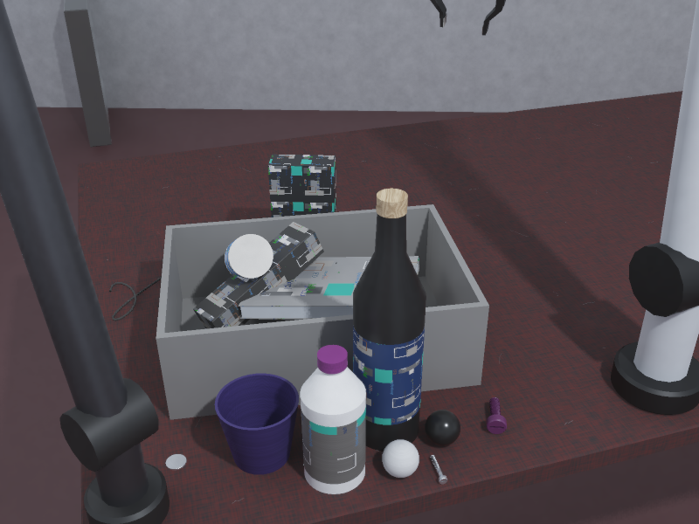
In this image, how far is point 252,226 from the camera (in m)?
1.076

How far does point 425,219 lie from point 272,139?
283.5 cm

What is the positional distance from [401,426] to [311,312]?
0.185 m

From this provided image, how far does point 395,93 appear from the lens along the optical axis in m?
4.127

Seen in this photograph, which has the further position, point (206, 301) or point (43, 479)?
point (43, 479)

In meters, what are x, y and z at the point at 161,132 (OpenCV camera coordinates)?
(-0.964, -0.664, 3.937)

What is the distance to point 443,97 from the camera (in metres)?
4.124

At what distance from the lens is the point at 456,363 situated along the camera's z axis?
0.933m

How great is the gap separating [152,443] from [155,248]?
0.446 m

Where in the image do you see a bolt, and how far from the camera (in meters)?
[495, 418], 0.873 meters

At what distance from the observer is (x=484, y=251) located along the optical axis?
123.2 cm

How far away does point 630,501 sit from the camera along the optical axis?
188.2 cm

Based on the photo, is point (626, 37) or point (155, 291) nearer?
point (155, 291)

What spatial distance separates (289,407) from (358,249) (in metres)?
0.337

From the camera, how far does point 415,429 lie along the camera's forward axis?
2.850 ft

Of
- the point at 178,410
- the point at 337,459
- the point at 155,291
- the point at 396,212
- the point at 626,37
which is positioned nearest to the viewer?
the point at 396,212

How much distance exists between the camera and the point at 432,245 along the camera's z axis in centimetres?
110.2

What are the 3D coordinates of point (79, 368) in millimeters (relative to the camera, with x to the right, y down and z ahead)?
(-236, 94, 674)
